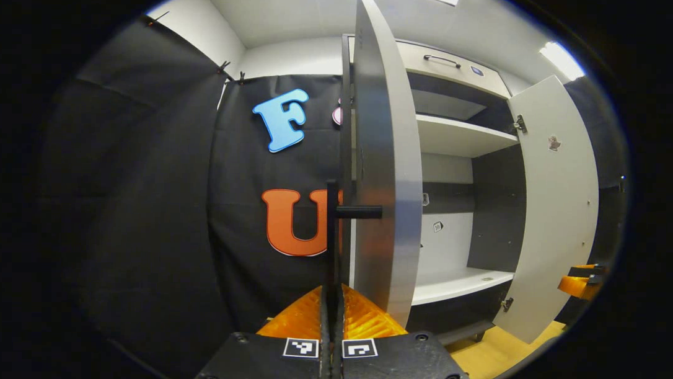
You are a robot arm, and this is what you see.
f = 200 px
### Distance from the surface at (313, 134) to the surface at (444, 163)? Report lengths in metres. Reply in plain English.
The real-world distance between the surface at (444, 163) and the surface at (313, 134) is approximately 0.552 metres.

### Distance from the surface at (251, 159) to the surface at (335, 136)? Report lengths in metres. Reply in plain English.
The real-world distance between the surface at (335, 136) and the surface at (251, 159) is approximately 0.381 metres.

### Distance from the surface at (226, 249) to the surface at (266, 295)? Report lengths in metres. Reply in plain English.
The real-world distance between the surface at (266, 295) and the surface at (226, 249) is approximately 0.282 metres.

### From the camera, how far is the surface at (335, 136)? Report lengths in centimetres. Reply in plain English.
The camera is separated from the surface at (335, 136) by 84.8 centimetres.

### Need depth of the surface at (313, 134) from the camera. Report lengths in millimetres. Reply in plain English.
The surface at (313, 134) is at a depth of 840 millimetres.

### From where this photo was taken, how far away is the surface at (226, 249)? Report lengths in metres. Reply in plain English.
The depth of the surface at (226, 249) is 0.686 metres.

